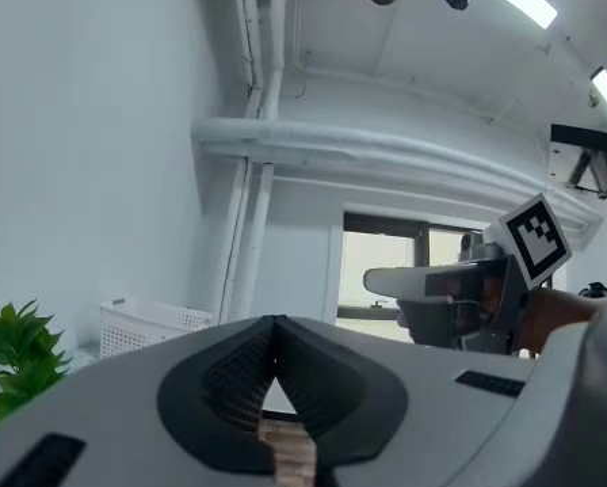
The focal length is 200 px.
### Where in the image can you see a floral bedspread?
Floral bedspread not found

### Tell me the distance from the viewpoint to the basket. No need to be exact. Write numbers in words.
Fifty-two centimetres

